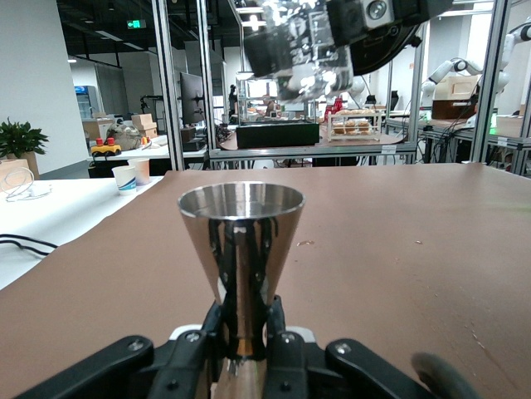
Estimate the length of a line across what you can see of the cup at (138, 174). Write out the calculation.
Actual span ≈ 9.2 cm
Opposite edges: (138, 158), (139, 184)
Apparent span = sqrt((139 - 138)^2 + (184 - 158)^2) = 26 px
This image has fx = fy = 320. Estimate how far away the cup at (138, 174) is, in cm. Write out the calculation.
Depth = focal length * actual span / apparent span = 320 * 9.2 / 26 = 113.2 cm
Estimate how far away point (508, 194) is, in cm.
83.3
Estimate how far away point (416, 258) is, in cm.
52.1
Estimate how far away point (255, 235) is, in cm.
11.0
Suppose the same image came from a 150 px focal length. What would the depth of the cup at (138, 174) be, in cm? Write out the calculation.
Depth = focal length * actual span / apparent span = 150 * 9.2 / 26 = 53.1 cm
